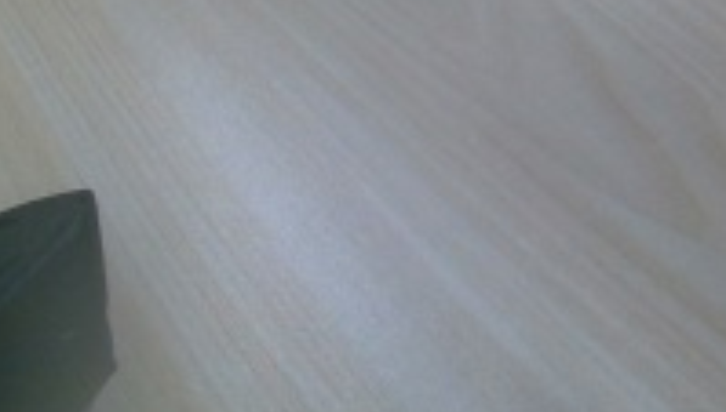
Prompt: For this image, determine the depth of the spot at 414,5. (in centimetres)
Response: Around 20.3 centimetres

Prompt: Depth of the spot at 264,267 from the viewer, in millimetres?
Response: Around 168 millimetres

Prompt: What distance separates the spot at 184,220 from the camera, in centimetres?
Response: Around 17.5 centimetres

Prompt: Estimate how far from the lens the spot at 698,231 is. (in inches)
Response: Around 6.5 inches

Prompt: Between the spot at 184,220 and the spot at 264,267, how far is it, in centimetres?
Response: Around 2.2 centimetres

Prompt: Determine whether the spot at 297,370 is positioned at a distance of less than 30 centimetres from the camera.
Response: Yes

